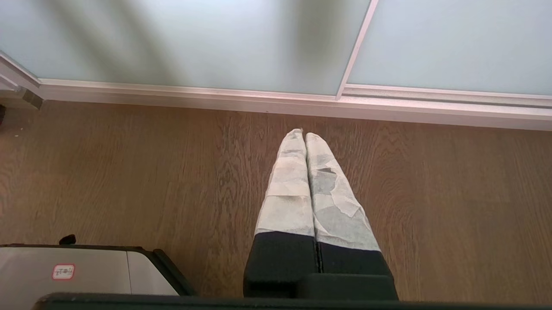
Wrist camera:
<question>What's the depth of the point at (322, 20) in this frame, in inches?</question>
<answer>20 in</answer>
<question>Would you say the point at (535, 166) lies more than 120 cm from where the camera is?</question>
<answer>no</answer>
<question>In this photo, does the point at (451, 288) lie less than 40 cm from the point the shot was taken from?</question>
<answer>no</answer>
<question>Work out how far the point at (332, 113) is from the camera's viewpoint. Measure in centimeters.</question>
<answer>81 cm</answer>
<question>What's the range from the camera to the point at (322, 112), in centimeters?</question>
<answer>81 cm</answer>
